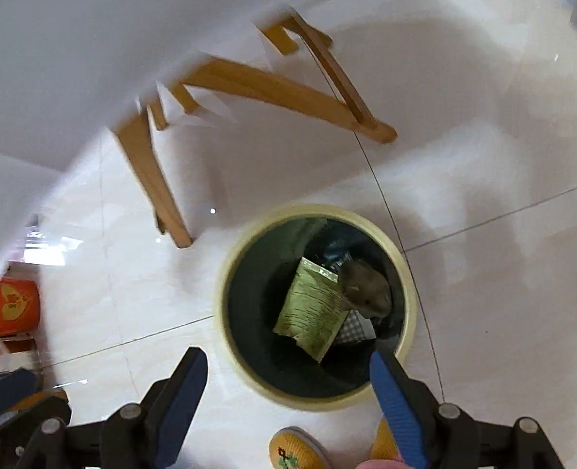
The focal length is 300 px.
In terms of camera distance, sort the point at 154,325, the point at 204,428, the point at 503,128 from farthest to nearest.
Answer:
1. the point at 154,325
2. the point at 204,428
3. the point at 503,128

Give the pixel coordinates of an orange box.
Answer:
[11, 303]

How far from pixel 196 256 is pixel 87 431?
1.857ft

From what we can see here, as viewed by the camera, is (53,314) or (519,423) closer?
(519,423)

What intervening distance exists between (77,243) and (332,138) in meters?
0.81

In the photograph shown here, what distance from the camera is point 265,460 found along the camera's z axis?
495mm

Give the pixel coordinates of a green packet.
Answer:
[312, 313]

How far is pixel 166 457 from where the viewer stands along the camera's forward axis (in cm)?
5.9

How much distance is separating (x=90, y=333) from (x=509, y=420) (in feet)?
3.55

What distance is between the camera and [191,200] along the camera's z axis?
62.8 centimetres

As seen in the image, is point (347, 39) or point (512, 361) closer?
point (512, 361)

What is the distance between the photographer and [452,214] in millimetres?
449

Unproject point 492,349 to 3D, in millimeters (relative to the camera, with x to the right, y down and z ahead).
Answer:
(359, 188, 399)

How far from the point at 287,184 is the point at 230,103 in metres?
0.26

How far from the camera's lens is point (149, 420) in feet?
0.20

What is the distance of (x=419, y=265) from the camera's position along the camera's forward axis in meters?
0.46

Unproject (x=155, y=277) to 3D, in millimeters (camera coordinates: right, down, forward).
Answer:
(-311, 94, 636)

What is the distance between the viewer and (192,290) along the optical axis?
0.60m

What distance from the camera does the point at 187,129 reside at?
0.67 meters

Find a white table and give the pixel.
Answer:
(69, 62)
